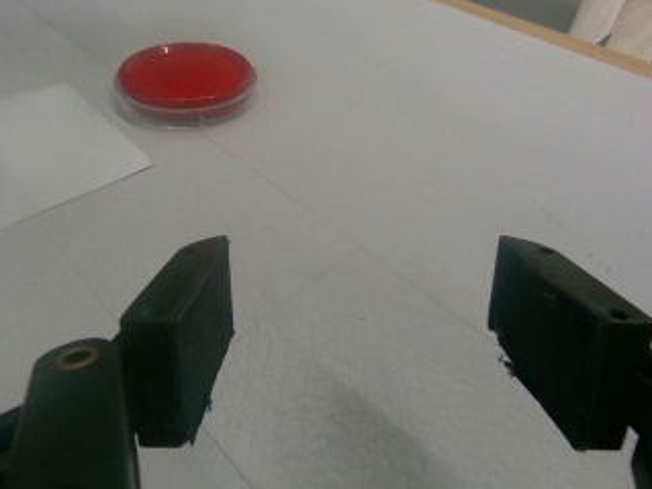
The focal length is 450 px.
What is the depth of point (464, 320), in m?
0.166
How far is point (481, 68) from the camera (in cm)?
32.0
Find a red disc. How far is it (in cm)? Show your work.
Position in the image: (182, 74)
Endpoints: (117, 75), (254, 75)
Size in pixels = 254 − 117 = 137 px
True size ≈ 7.6 cm
Distance from the camera = focal length × true size ÷ size in pixels = 450 × 7.6 ÷ 137 = 25.0 cm
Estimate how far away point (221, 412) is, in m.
0.135
